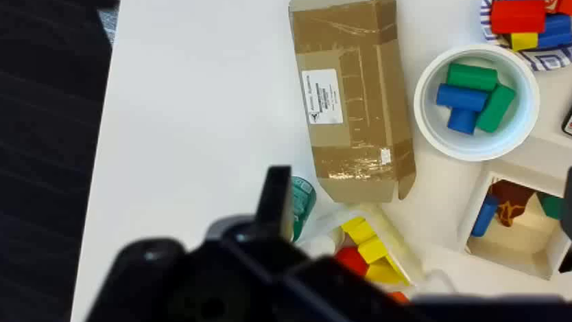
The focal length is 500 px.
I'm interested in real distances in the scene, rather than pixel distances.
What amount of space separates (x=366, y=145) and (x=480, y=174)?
178 millimetres

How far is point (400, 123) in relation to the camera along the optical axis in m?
0.668

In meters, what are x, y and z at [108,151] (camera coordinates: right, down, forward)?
(-0.293, -0.017, 0.866)

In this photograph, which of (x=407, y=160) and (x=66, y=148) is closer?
(x=407, y=160)

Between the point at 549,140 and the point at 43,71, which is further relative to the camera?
the point at 43,71

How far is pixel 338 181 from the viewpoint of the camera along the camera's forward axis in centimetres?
71.7

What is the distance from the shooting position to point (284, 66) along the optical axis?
0.728m

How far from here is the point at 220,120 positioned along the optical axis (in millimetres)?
788

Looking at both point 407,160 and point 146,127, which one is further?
point 146,127

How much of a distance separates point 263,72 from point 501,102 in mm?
336

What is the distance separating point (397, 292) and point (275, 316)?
2.367 feet

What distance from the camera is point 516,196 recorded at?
680mm

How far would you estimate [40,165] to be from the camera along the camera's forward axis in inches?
74.78

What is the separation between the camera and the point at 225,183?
826 millimetres

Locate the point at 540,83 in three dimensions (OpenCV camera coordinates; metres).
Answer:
(0.338, -0.103, 0.638)

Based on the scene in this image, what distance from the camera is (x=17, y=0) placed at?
1.679 metres

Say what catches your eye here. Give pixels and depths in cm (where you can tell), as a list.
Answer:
- clear plastic bin [398,240]
- taped cardboard box [359,96]: 64.9 cm
- open square box [516,242]: 71.7 cm

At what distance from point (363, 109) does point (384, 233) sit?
208 millimetres
